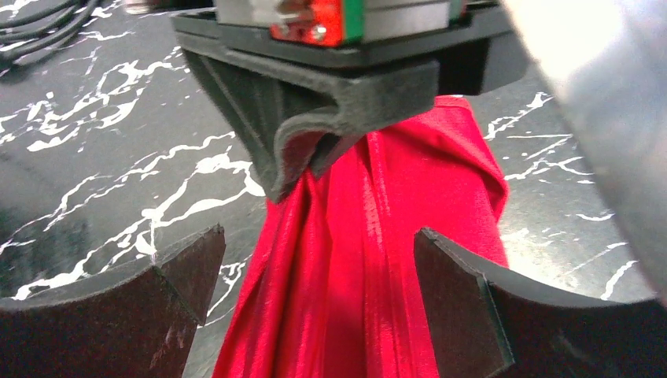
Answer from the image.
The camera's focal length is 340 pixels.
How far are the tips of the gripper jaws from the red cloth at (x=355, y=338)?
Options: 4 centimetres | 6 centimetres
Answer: 6 centimetres
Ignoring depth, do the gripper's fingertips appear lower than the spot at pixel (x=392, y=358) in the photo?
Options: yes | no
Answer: no
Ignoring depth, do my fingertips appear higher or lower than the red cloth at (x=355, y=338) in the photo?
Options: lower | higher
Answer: higher
